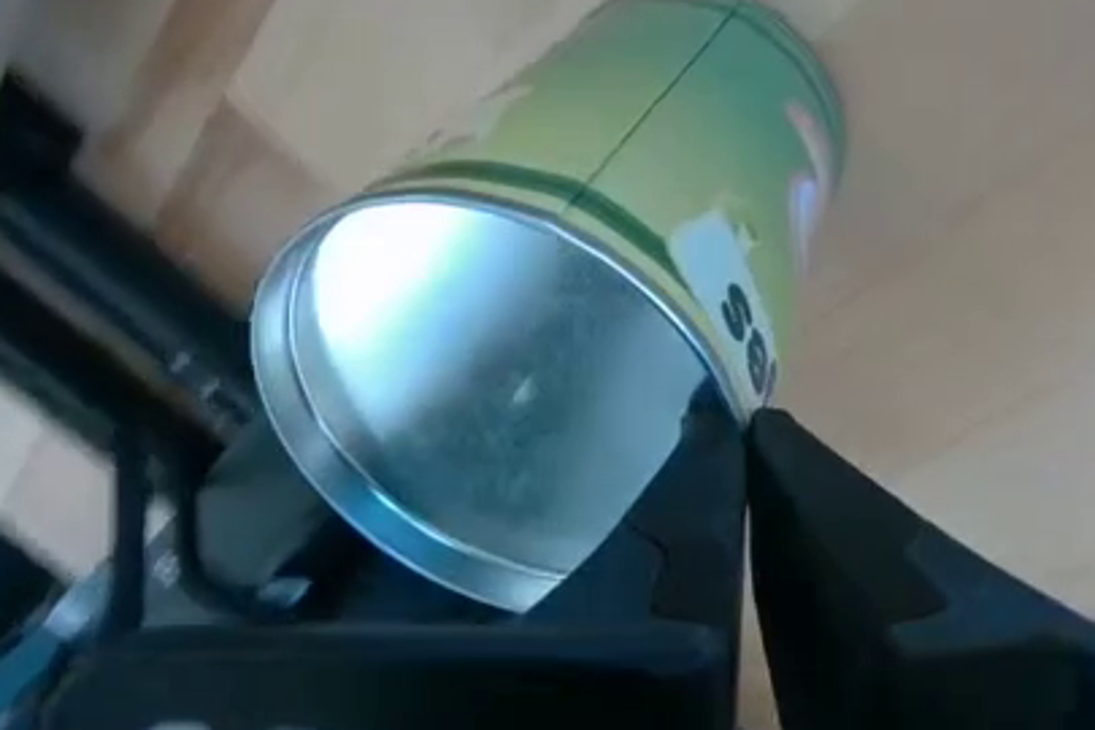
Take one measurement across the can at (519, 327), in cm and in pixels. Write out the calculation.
Physical span ≈ 12.1 cm
Edges: (327, 496), (820, 66)
Span in pixels = sqrt((820 - 327)^2 + (496 - 66)^2) = 654 px
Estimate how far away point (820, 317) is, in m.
0.21
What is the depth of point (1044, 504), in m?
0.22
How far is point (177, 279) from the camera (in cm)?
26.6
